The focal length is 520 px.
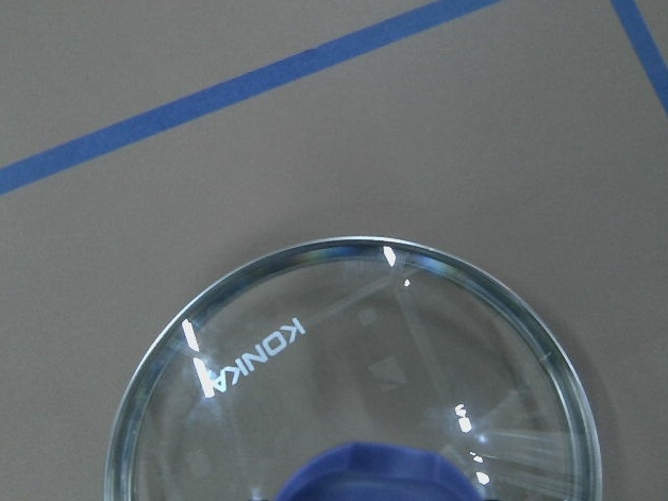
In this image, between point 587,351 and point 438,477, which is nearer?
point 438,477

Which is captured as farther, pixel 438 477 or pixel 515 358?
pixel 515 358

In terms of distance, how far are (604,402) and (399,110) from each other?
146 millimetres

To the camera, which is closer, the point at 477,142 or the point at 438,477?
the point at 438,477

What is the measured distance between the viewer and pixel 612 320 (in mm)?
203

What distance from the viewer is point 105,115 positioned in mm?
218

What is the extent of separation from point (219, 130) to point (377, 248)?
0.080 m

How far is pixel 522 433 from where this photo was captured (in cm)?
20.4

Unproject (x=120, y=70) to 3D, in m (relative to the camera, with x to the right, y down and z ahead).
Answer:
(-0.086, -0.073, 0.218)

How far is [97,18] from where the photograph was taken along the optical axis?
0.220 meters

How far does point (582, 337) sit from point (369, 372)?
8.8 cm

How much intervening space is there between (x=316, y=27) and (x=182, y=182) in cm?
8.4

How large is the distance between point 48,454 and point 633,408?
0.756ft

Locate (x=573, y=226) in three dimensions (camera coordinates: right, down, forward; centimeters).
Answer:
(9.9, -1.0, 20.7)

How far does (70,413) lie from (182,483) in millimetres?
51

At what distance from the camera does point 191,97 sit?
21.7 cm

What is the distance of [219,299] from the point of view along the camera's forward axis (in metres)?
0.213

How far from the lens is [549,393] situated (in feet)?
0.664

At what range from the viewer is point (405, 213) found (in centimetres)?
21.0

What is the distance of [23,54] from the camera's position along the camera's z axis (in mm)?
221

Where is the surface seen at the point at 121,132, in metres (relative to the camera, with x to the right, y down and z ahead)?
(-0.085, -0.047, 0.217)
